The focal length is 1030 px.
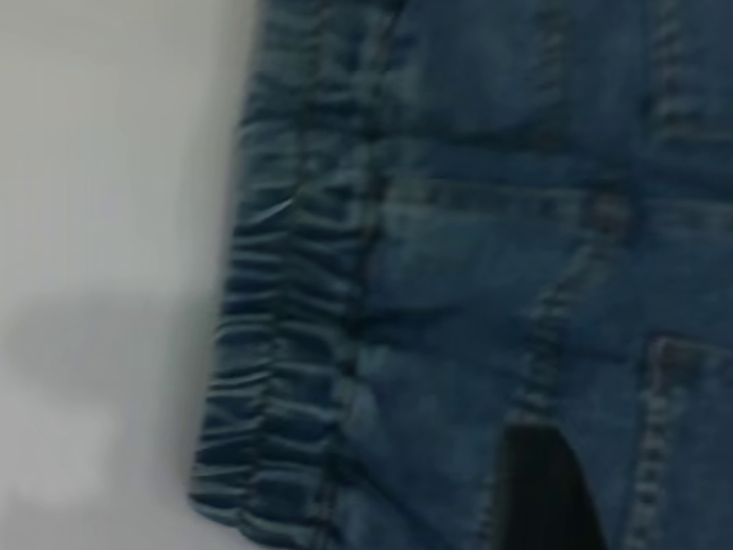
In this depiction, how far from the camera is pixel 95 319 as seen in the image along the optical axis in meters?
0.322

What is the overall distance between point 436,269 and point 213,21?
0.113 metres

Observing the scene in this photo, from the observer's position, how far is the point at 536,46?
13.67 inches

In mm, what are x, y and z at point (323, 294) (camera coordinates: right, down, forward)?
(-13, 6, 317)

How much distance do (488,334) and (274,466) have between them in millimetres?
79

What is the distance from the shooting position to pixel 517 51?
1.131 feet

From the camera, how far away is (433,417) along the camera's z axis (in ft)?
1.061

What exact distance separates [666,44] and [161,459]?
22.0 centimetres

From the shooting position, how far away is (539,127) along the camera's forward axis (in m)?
0.339

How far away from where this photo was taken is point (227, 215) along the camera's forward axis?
33.5 cm

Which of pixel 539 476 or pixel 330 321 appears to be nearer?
pixel 539 476

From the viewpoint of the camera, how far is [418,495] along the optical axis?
12.61 inches

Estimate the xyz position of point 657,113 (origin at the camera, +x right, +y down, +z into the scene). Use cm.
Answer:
(9.9, -5.5, 35.7)

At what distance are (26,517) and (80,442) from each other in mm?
26

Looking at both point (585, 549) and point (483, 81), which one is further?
point (483, 81)

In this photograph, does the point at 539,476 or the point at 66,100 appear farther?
the point at 66,100

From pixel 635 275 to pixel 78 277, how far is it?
177mm

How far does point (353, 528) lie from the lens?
1.037 feet

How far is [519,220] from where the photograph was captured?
1.060 ft

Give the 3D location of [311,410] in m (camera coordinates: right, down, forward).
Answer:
(-0.017, 0.042, 0.315)

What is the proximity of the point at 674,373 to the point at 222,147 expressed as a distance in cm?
16.6
